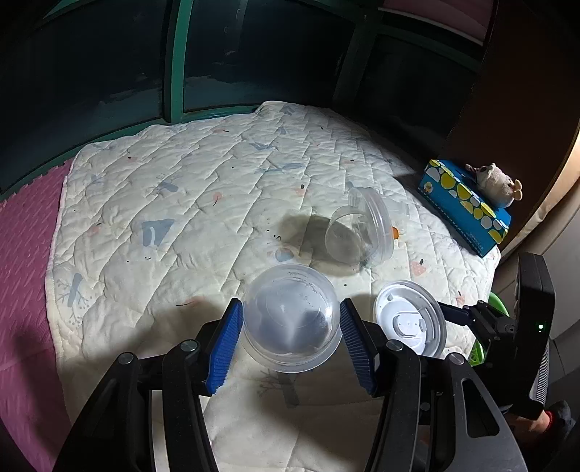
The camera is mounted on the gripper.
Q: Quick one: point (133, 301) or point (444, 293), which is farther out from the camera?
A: point (444, 293)
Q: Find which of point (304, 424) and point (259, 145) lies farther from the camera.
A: point (259, 145)
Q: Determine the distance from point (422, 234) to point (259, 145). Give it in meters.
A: around 0.350 m
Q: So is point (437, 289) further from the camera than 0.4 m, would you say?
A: no
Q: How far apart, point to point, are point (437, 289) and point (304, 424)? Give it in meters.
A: around 0.247 m
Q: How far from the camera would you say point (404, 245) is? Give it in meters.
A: around 0.305 m
